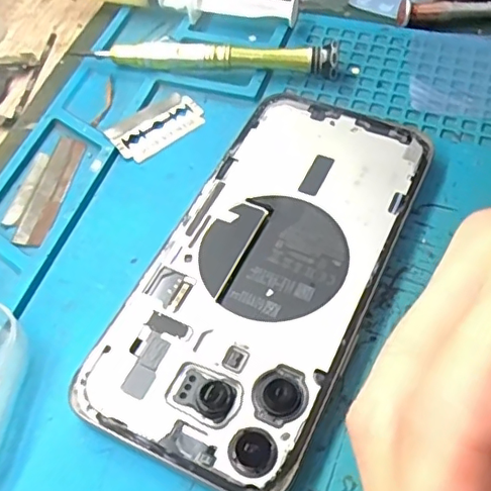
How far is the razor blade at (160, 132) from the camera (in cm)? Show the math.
Opposite edges: (117, 150), (198, 104)
Physical size across the view ~ 4.1 cm
Size in the image = sqrt((198 - 117)**2 + (150 - 104)**2) = 93 px
Focal length ~ 570 px
Depth = focal length * physical size / size in the image = 570 * 4.1 / 93 = 25.1 cm
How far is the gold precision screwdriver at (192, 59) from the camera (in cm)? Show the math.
Opposite edges: (78, 54), (338, 57)
Physical size across the view ~ 12.0 cm
Size in the image = sqrt((338 - 78)**2 + (57 - 54)**2) = 260 px
Depth = focal length * physical size / size in the image = 570 * 12.0 / 260 = 26.3 cm
